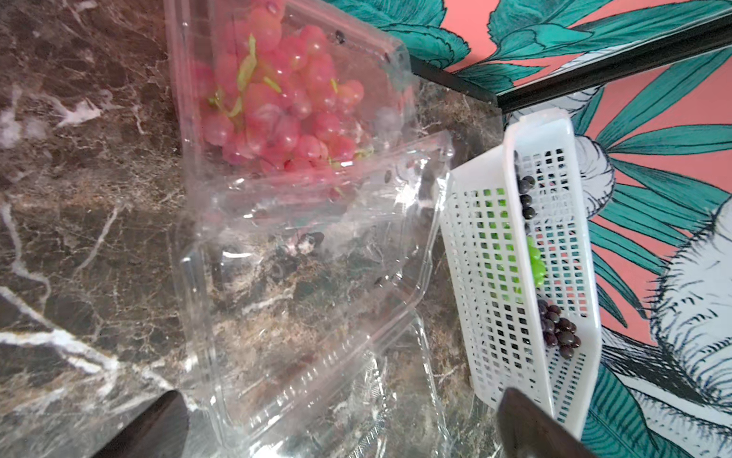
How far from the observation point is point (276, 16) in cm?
16.1

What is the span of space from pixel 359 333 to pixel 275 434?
4.02 inches

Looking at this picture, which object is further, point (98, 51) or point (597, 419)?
point (597, 419)

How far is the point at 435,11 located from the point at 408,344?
33.5 centimetres

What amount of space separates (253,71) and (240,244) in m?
0.106

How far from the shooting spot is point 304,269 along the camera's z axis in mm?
253

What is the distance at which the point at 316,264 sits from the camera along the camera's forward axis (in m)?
0.262

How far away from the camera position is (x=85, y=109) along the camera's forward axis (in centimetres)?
15.5

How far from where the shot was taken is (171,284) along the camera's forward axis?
0.181 meters

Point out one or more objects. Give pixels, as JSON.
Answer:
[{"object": "empty clear container", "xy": [310, 293]}]

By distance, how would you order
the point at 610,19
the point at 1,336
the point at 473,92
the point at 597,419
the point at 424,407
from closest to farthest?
the point at 1,336 → the point at 424,407 → the point at 610,19 → the point at 473,92 → the point at 597,419

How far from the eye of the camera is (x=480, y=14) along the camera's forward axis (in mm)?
366

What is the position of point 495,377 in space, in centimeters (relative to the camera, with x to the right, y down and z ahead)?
(14.9, 16.2, 39.1)

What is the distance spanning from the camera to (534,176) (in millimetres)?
504

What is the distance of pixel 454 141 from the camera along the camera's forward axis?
44.8cm

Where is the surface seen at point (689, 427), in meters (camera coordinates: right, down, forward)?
(0.473, 0.274, 0.519)

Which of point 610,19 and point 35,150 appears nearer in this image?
point 35,150

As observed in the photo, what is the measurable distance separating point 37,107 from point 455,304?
1.376ft
